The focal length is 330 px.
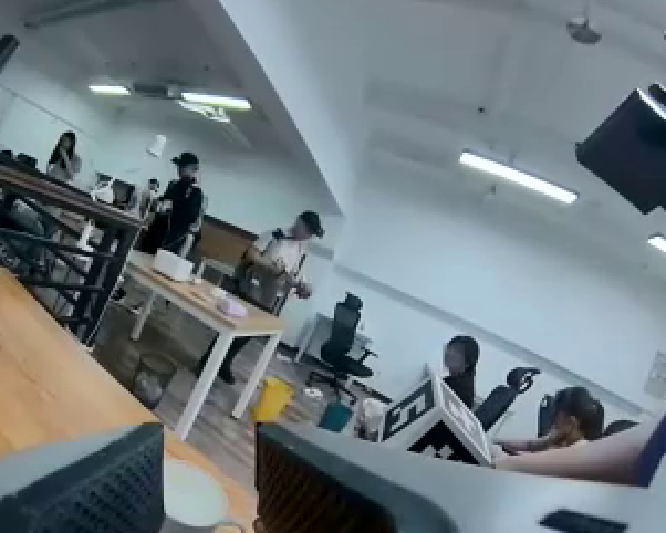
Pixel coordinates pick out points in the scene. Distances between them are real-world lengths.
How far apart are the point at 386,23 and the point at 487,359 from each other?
3949mm

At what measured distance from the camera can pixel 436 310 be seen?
4512mm

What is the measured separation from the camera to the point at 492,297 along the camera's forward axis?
449.7cm

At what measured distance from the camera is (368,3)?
251.2 centimetres

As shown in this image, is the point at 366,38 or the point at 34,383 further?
the point at 366,38

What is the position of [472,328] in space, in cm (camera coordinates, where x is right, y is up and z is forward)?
(181.2, -77.9, 443.9)

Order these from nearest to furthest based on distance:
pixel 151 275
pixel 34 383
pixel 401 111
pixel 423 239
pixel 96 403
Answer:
pixel 34 383
pixel 96 403
pixel 151 275
pixel 401 111
pixel 423 239

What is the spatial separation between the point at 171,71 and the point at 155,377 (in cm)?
464.9

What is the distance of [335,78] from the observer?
2.93m

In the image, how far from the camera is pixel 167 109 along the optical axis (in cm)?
499.8

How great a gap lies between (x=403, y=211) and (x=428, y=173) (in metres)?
0.66

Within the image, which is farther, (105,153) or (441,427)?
(105,153)

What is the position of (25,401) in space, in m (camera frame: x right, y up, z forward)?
(-0.388, -0.191, 0.296)

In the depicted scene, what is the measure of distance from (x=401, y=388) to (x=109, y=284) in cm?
388.1

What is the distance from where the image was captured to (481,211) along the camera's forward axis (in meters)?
4.67

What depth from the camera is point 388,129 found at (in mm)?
4413

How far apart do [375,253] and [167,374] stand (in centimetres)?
346.1

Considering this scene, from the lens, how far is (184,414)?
1.45m

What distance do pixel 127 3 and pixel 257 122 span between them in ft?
7.77

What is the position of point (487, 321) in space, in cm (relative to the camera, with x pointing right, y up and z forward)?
(202.6, -69.9, 445.5)

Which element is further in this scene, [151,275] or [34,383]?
[151,275]

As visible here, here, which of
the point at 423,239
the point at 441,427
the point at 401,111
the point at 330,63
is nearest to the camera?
the point at 441,427

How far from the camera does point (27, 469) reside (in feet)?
0.15
